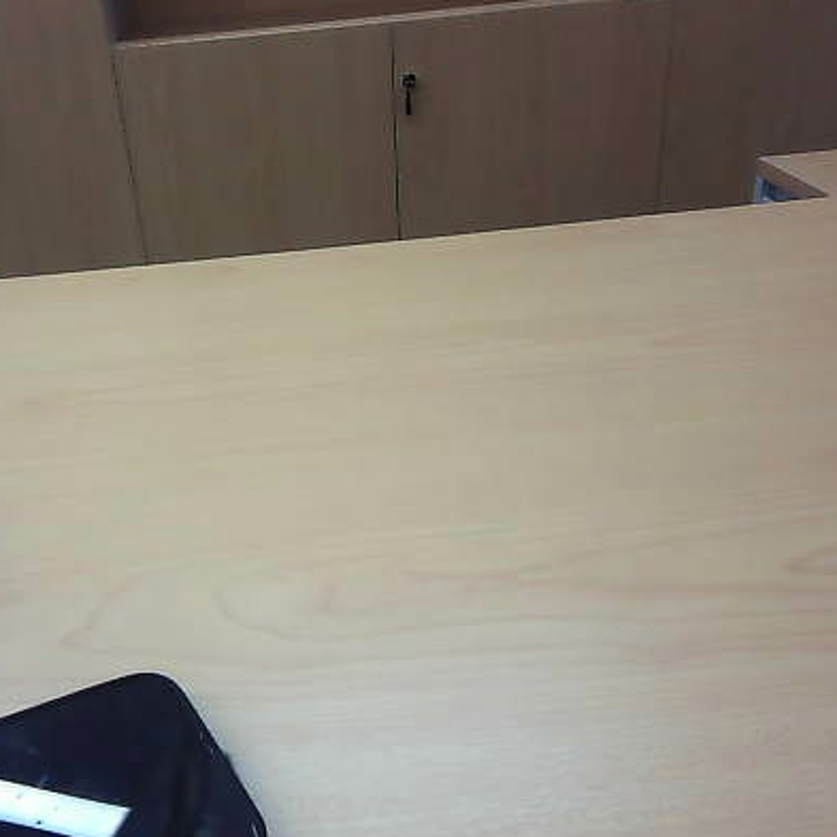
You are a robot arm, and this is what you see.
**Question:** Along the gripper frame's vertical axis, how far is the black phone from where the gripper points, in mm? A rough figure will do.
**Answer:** down 152

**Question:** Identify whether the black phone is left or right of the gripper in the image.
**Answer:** left

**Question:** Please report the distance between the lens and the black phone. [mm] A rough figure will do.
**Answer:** 270

